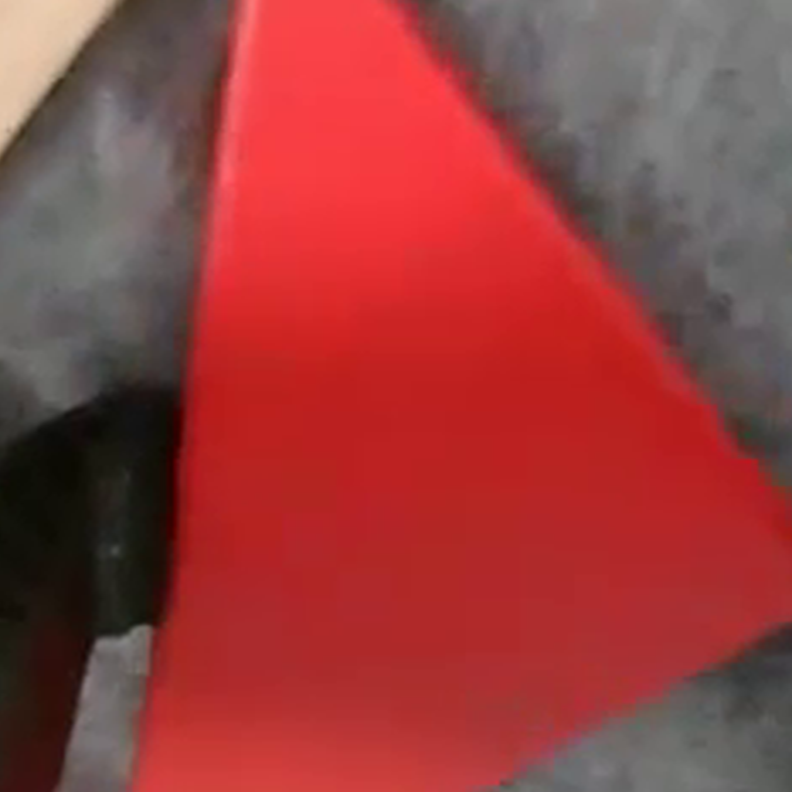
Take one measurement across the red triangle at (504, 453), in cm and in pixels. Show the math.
Real size ≈ 4.5 cm
Edges: (185, 412), (788, 491)
Size in the image = √((788 − 185)² + (491 − 412)²) = 608 px
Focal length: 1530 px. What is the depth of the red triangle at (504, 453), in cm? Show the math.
Depth = focal length × real size ÷ size in the image = 1530 × 4.5 ÷ 608 = 11.3 cm
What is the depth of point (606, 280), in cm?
10.4
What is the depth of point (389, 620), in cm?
11.3
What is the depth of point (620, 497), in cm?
10.9
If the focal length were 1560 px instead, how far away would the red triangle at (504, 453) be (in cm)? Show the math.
Depth = focal length × real size ÷ size in the image = 1560 × 4.5 ÷ 608 = 11.5 cm
